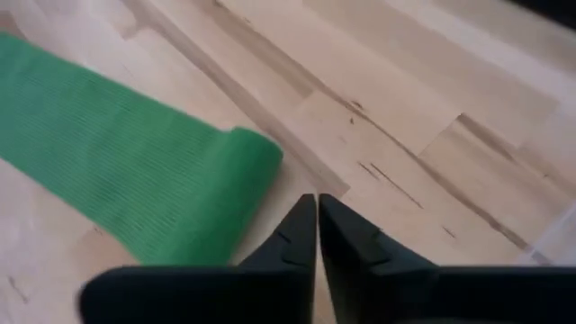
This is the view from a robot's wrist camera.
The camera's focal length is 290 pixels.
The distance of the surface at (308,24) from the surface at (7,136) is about 10.8 in.
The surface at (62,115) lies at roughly 9.7 in from the camera.
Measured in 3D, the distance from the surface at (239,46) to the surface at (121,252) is 7.1 in.
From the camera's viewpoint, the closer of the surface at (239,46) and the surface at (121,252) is the surface at (121,252).
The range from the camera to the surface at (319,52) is 8.9 in.
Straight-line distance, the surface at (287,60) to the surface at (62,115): 7.8 in.
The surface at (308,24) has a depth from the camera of 9.4 in.
